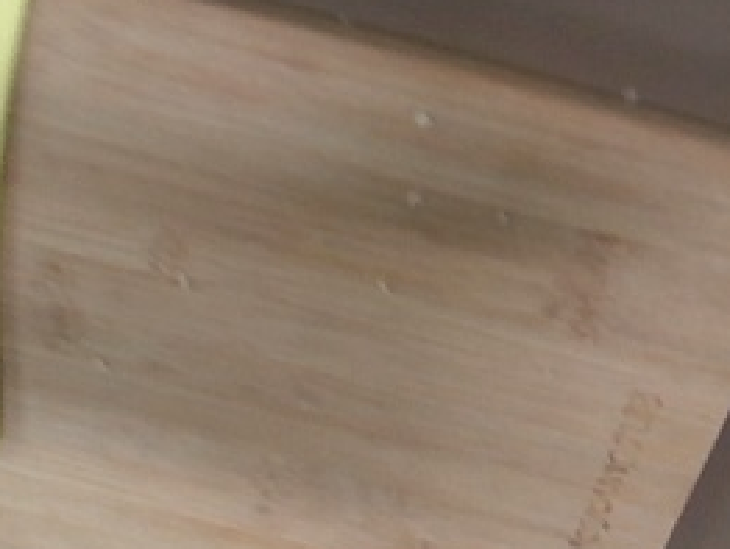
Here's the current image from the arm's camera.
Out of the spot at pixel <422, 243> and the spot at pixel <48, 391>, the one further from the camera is the spot at pixel <48, 391>.
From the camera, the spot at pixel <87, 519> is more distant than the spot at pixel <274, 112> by 92 millimetres.
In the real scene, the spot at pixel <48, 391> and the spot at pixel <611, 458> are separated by 187 millimetres, point to point.
